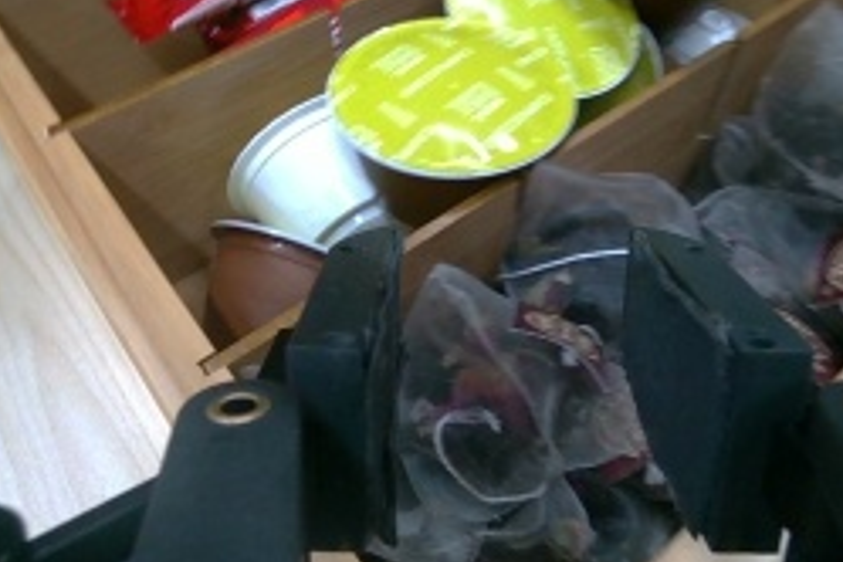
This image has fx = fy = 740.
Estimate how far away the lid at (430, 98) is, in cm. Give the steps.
True size ≈ 5.1 cm
Edges: (330, 98), (570, 98)
Size in pixels = 570 − 330 = 240 px
Distance = focal length × true size / size in pixels = 740 × 5.1 / 240 = 15.7 cm
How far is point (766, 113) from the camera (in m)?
0.177
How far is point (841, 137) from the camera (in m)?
0.165
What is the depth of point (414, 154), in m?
0.144
